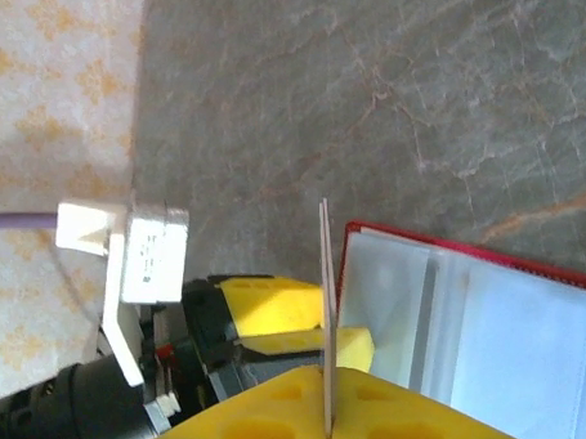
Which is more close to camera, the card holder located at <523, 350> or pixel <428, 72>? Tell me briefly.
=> Going with the card holder located at <523, 350>.
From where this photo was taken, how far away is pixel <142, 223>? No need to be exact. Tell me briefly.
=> Its depth is about 20 cm.
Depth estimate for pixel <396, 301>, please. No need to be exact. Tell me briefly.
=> Estimated at 23 cm.
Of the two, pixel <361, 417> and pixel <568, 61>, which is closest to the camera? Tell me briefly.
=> Pixel <361, 417>.
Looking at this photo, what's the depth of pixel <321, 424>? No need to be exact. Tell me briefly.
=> Somewhere near 7 cm.
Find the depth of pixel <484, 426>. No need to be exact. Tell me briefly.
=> Depth: 7 cm.
